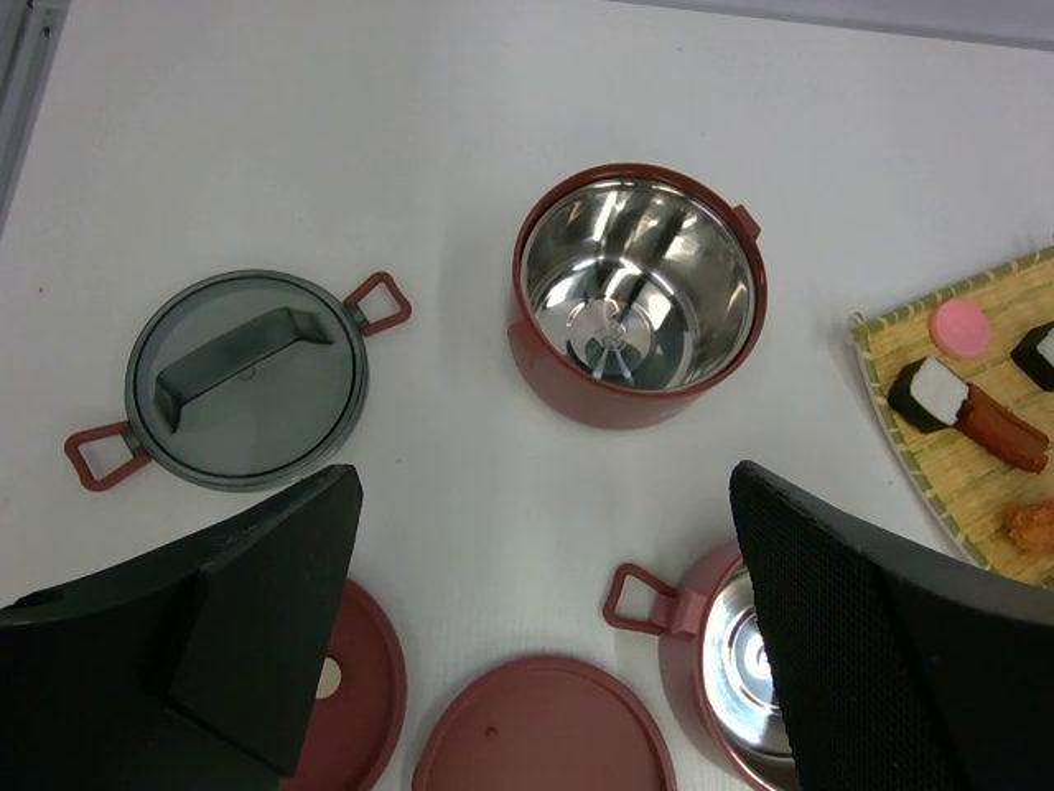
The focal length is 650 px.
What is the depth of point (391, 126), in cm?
47.8
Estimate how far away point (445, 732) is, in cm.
35.3
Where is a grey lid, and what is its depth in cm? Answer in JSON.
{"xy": [247, 371], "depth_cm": 39.5}
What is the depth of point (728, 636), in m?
0.39
